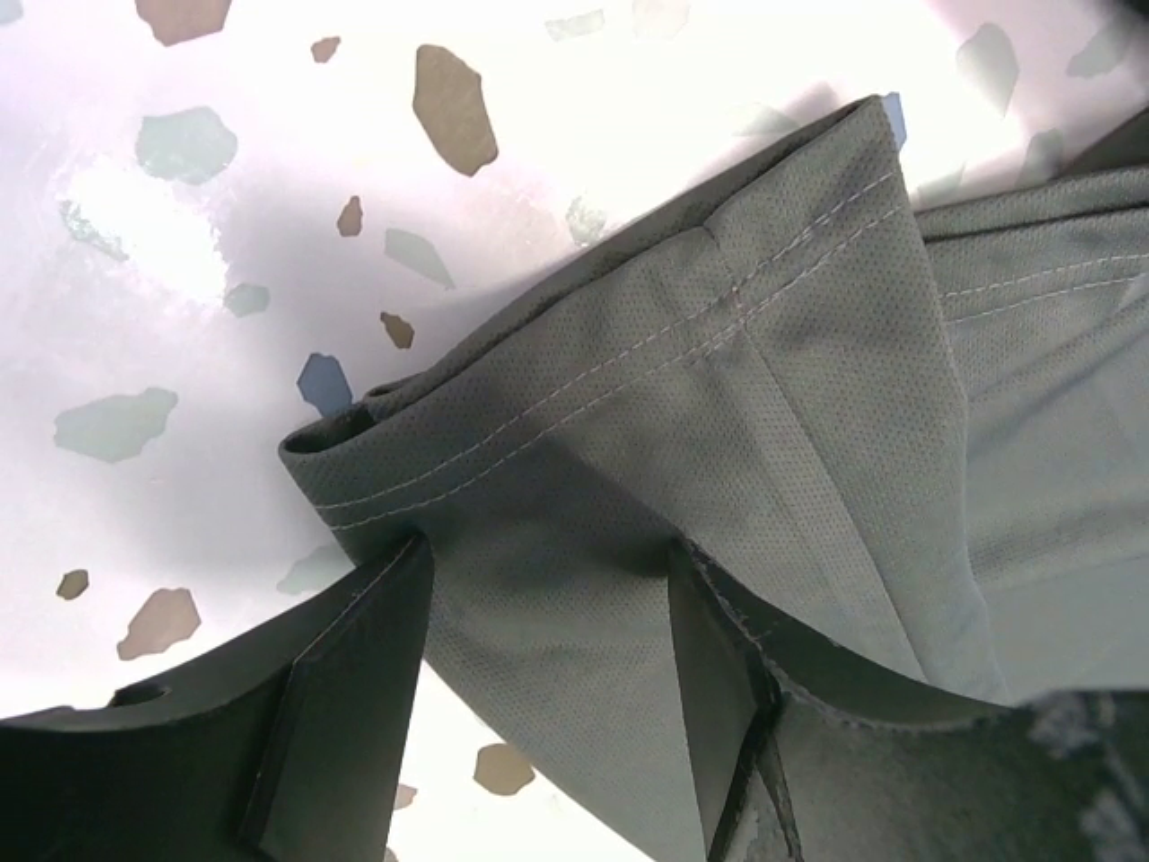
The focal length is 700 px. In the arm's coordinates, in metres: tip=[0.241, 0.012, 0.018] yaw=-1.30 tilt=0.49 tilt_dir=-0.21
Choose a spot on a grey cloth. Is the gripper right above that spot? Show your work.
Grey cloth: at (884, 404)
Where the gripper would land: (541, 535)
Offset right in the picture: about 0.077 m
Offset up in the picture: about 0.026 m
Picture right, in the arm's axes = (cos(yaw), sin(yaw)) = (cos(-1.30), sin(-1.30)) = (0.267, -0.964)
Picture up, in the arm's axes = (-sin(yaw), cos(yaw)) = (0.964, 0.267)
Move = offset right * picture right + offset up * picture up = 0.077 * (0.267, -0.964) + 0.026 * (0.964, 0.267) = (0.046, -0.067) m
Target = tip + move = (0.241, 0.012) + (0.046, -0.067) = (0.287, -0.055) m
Distance to move = sqrt(0.046^2 + (-0.067)^2) = 0.081 m
Lined up (within 0.02 m)? 0.081 >= 0.02, so no
